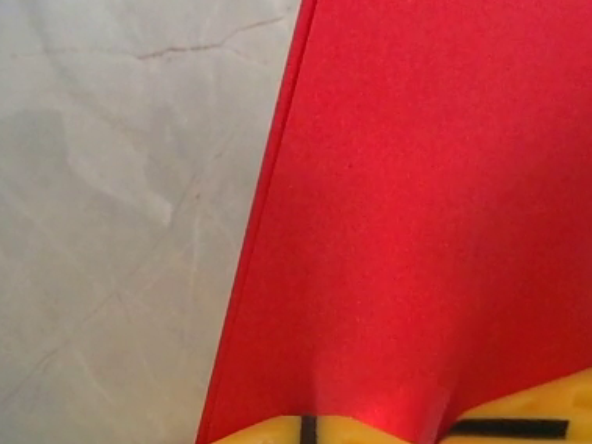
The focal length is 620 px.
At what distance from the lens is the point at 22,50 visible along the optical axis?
5.4 cm

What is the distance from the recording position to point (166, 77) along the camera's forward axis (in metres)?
0.06

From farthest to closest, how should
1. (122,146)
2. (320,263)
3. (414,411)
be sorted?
1. (414,411)
2. (320,263)
3. (122,146)

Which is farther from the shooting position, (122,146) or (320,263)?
(320,263)

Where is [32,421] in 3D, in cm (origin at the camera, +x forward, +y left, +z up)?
(6.7, 2.9, -2.2)

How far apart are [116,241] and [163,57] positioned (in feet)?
0.07

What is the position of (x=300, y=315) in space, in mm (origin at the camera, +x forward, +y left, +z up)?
(84, -1, -13)

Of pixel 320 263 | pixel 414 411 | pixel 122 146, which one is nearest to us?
pixel 122 146

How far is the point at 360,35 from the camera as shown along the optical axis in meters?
0.07

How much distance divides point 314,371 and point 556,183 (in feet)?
0.18

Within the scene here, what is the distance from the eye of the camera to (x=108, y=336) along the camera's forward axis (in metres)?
0.07

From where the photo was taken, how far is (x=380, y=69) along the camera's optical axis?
3.05 inches

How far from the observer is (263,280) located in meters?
0.08

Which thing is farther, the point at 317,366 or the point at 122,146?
the point at 317,366

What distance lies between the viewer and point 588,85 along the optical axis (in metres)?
0.10

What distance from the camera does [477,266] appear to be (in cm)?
10.3

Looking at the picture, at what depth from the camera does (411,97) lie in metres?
0.08

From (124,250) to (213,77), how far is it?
0.068ft

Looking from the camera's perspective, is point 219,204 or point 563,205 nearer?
point 219,204

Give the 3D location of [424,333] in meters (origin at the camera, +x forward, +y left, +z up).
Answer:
(0.101, -0.021, -0.018)

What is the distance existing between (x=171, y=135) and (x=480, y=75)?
48mm

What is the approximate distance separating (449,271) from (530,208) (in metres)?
0.02
